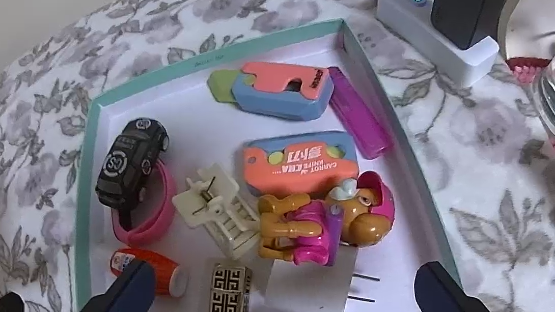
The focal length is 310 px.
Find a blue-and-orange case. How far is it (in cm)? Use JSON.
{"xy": [282, 89], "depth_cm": 20.9}
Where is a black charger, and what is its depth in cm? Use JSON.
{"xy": [468, 0], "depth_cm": 16.2}
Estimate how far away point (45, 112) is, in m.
0.294
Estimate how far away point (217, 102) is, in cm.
24.4
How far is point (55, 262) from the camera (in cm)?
21.1
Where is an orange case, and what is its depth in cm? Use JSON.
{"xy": [303, 163], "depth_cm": 18.6}
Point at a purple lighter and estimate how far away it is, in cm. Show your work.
Location: (361, 112)
Edges: (340, 121), (366, 104)
Span in pixels = sqrt((366 - 340)**2 + (121 - 104)**2) = 31 px
True span ~ 2.2 cm
Distance from the camera = focal length * true span / span in pixels = 310 * 2.2 / 31 = 22.0 cm
